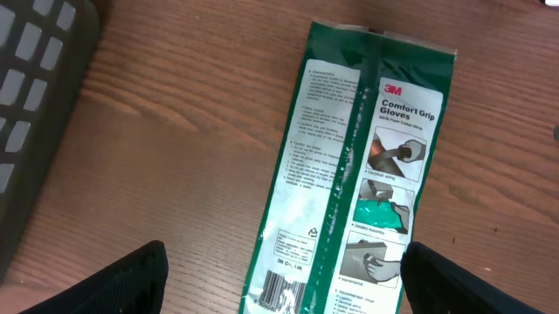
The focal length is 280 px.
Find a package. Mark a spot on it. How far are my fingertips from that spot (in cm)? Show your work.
Where the fingertips would meet: pixel (279, 257), depth ≈ 9.5 cm
Package: pixel (373, 86), depth ≈ 25.5 cm
Forward = object depth − fingertip depth = 25.5 − 9.5 = 16.0 cm
Right of the fingertips ≈ 8.3 cm
Down from the fingertips ≈ -9.8 cm
Straight-line distance = √(forward² + right² + down²) = √(16.0² + 8.3² + (-9.8)²) = 20.5 cm
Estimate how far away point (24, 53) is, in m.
0.21
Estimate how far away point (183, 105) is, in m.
0.28
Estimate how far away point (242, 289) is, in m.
0.26
